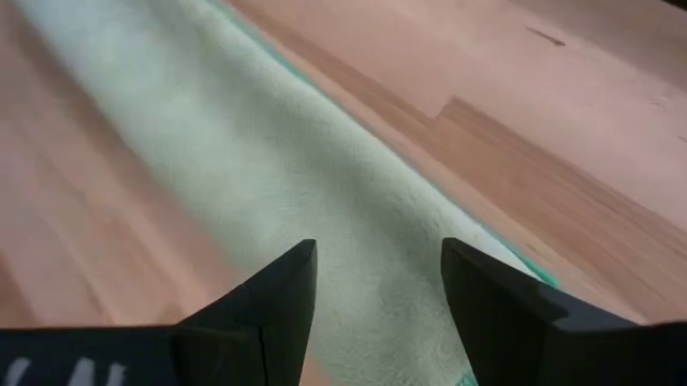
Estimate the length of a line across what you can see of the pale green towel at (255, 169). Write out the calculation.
Real size ≈ 9.1 cm
Opposite edges: (208, 227), (319, 93)
Size in the image = √((319 − 208)² + (227 − 93)²) = 174 px
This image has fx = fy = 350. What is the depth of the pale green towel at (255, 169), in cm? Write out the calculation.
Depth = focal length × real size ÷ size in the image = 350 × 9.1 ÷ 174 = 18.3 cm
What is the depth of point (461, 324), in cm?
9.1
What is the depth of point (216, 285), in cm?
17.9
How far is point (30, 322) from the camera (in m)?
0.218
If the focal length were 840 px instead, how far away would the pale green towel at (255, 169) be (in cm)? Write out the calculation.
Depth = focal length × real size ÷ size in the image = 840 × 9.1 ÷ 174 = 43.9 cm
